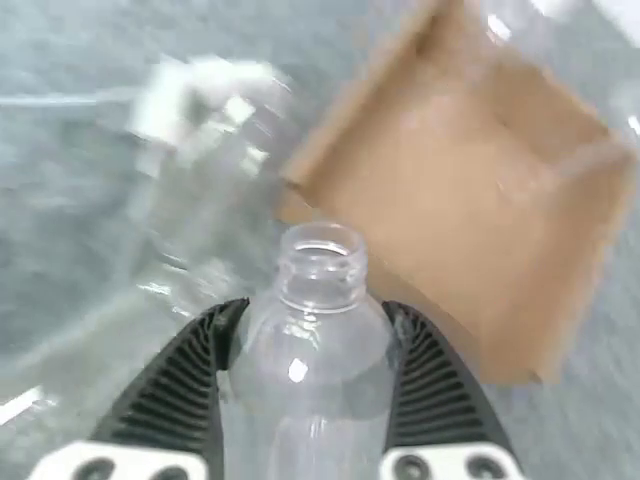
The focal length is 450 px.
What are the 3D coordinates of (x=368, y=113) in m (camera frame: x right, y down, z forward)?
(0.025, -0.082, 0.289)

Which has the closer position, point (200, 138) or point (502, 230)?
point (200, 138)

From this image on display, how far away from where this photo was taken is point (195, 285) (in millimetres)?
238

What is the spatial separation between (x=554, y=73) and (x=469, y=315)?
0.692 ft

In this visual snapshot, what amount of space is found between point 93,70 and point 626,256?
0.375m

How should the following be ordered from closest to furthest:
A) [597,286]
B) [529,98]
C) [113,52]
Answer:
[113,52] < [529,98] < [597,286]

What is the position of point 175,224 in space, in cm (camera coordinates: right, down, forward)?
(-8.3, -0.9, 24.3)

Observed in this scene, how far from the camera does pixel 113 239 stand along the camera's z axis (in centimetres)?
23.3

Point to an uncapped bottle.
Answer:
(309,375)

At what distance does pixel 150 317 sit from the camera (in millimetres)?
229

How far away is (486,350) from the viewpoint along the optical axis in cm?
26.1

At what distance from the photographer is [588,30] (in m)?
0.377

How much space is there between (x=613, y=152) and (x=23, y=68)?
1.146 feet

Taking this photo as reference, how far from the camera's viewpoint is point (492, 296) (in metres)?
0.293

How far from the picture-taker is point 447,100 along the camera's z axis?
31.1 centimetres

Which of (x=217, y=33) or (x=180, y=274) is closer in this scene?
(x=180, y=274)

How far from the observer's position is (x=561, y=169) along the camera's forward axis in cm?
31.4

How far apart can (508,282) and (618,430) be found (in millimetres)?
120
